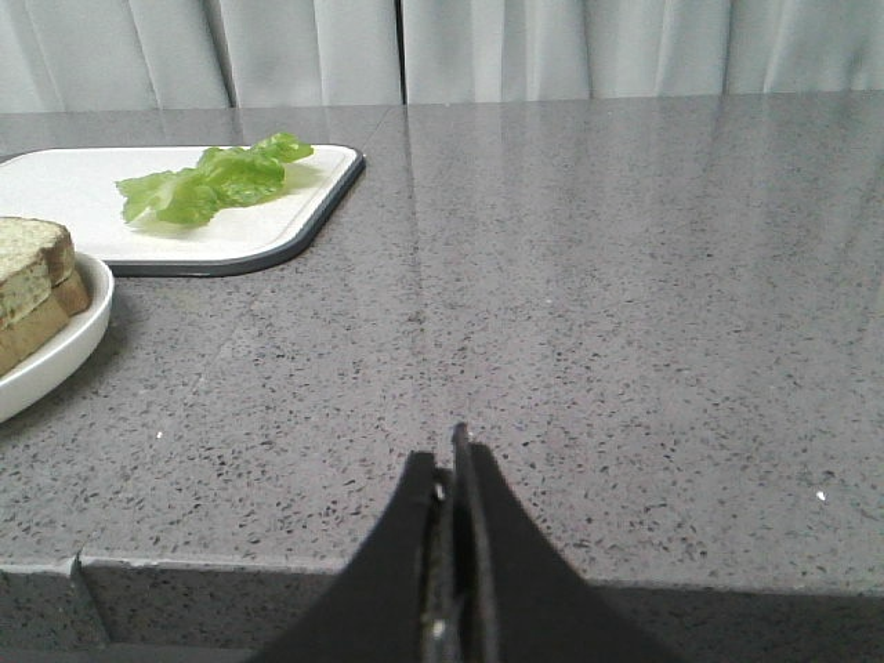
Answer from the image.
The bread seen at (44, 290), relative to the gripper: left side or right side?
left
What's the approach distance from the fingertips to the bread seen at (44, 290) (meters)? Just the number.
0.192
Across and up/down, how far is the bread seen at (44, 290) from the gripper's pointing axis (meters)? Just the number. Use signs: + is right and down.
(-0.180, 0.026)
